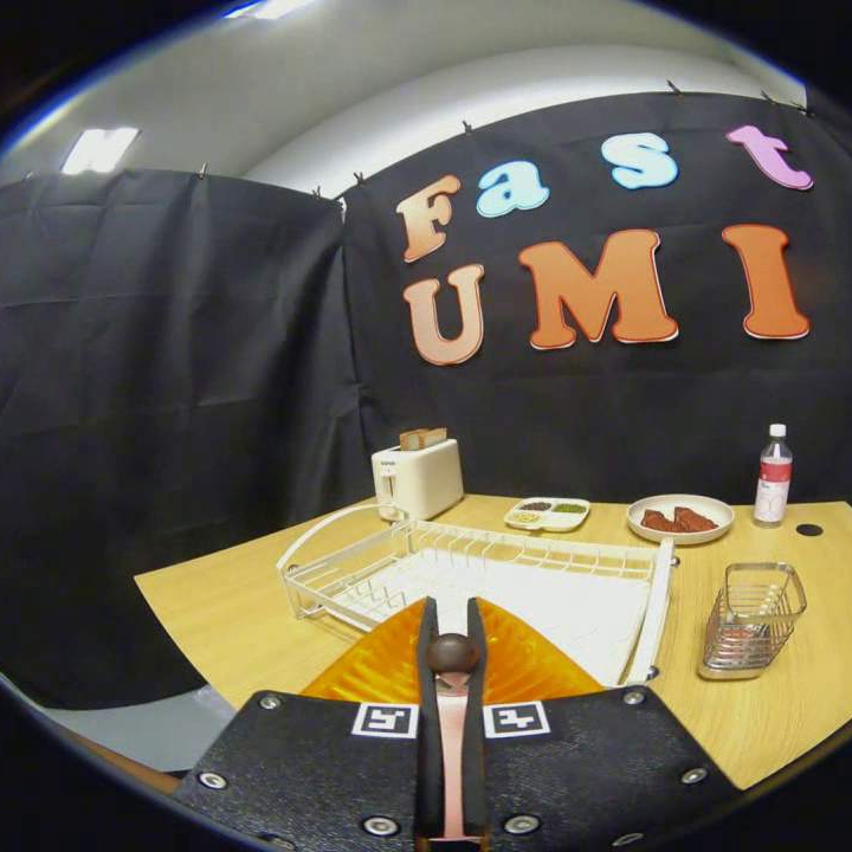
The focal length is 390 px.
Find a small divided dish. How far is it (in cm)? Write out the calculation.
Pixel: (540, 512)
Edge pixels: (508, 511), (586, 516)
Size in the image = √((586 - 508)² + (516 - 511)²) = 78 px
Physical size ≈ 14.7 cm
Depth = focal length · physical size / size in the image = 390 · 14.7 / 78 = 73.5 cm
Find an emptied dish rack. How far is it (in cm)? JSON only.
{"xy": [587, 589], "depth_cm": 40.1}
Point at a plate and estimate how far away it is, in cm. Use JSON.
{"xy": [714, 510], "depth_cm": 55.7}
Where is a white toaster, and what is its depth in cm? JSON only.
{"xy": [419, 477], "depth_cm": 70.8}
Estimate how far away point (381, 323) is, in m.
1.150
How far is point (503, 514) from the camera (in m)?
0.743
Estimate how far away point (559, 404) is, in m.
0.862
